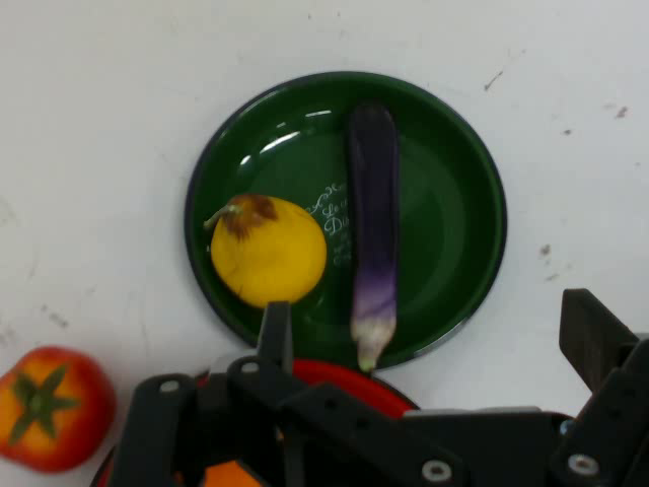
The purple eggplant is roughly 31mm across.
Side to side, the width of the yellow pear is about 71mm.
From the camera's viewpoint, the farther of the purple eggplant and the tomato is the purple eggplant.
Out of the green plate and the yellow pear, the one further from the camera is the green plate.
